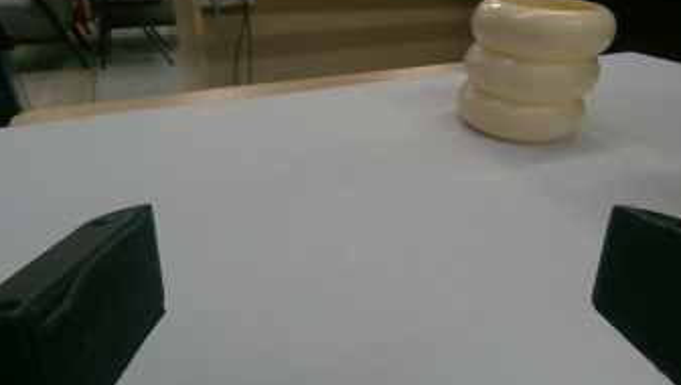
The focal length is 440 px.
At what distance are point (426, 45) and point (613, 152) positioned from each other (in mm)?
1557

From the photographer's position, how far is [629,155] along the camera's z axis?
1.167 feet

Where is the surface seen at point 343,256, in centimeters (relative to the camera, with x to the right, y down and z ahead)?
(0.1, 3.4, 23.2)

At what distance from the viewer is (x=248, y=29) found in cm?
152.9

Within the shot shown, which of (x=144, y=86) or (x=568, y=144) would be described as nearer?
(x=568, y=144)

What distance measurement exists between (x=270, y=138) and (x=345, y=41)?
1414 millimetres

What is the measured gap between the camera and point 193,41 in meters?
1.646

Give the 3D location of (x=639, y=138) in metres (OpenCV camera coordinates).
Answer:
(0.256, -0.046, 0.383)

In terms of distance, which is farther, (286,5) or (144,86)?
(144,86)

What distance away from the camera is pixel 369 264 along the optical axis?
0.226 m

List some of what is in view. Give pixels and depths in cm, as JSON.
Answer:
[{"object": "cream cup", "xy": [534, 67], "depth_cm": 33.1}]

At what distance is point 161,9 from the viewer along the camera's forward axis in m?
3.106

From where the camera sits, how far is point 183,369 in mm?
165

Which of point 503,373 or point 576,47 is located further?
point 576,47

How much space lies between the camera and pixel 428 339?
0.185 m

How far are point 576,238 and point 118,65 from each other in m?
3.419

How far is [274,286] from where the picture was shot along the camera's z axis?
0.685 feet

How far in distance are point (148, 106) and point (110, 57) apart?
329.7 cm
